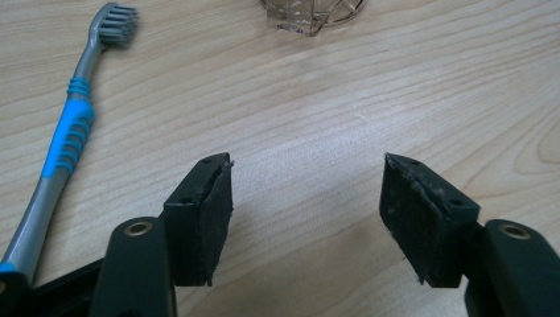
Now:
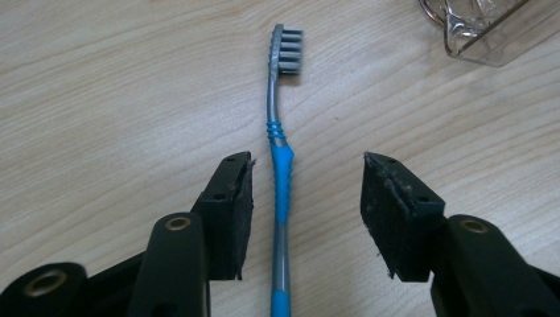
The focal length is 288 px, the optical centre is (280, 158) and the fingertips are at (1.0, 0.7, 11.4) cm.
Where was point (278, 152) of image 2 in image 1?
[70, 104]
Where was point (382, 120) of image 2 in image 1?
[206, 88]
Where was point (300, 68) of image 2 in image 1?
[130, 41]
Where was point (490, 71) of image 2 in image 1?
[320, 52]
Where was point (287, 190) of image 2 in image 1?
[65, 142]
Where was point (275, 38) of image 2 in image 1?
[103, 10]
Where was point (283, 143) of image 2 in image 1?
[80, 97]
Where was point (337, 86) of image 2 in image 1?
[167, 59]
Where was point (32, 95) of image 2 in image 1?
out of view
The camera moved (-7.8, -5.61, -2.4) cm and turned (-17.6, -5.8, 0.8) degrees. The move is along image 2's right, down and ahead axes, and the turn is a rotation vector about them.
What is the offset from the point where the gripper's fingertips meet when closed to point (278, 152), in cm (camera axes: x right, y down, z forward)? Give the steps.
Same point in image 1: (70, 104)
Lens distortion: small
With the camera's turn undone = (70, 104) rotated by (17.6, 5.8, -0.8) degrees = (91, 14)
Shift in x = 91 - 278 = -187 px
Pixels from centre = 91 - 280 = -189 px
Depth = (focal length * move right - pixels from centre * move ahead) / shift = (288 * (-7.8) - (-189) * (-2.4)) / (-187) = (-2246.4 - 453.6) / (-187) = -2700 / (-187) = 14.4 cm
Right of the camera = (x - centre x) * depth / focal length = (278 - 280) * 14.4 / 288 = -0.1 cm
Down from the camera = (y - centre y) * depth / focal length = (152 - 158) * 14.4 / 288 = -0.3 cm
From the fingertips = (right, down, depth) - fingertips = (-0.1, -0.3, 14.4) - (1.0, 0.7, 11.4) = (-1.1, -1.0, 3.0) cm
Between the fingers? no
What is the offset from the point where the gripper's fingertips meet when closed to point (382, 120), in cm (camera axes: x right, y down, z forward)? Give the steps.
Same point in image 1: (206, 88)
Lens distortion: small
With the camera's turn undone = (206, 88) rotated by (17.6, 5.8, -0.8) degrees = (227, -13)
Shift in x = 227 - 382 = -155 px
Pixels from centre = 227 - 280 = -53 px
Depth = (focal length * move right - pixels from centre * move ahead) / shift = (288 * (-7.8) - (-53) * (-2.4)) / (-155) = (-2246.4 - 127.2) / (-155) = -2373.6 / (-155) = 15.3 cm
Right of the camera = (x - centre x) * depth / focal length = (382 - 280) * 15.3 / 288 = 5.4 cm
Down from the camera = (y - centre y) * depth / focal length = (120 - 158) * 15.3 / 288 = -2.0 cm
From the fingertips = (right, down, depth) - fingertips = (5.4, -2.0, 15.3) - (1.0, 0.7, 11.4) = (4.4, -2.7, 3.9) cm
Between the fingers? no
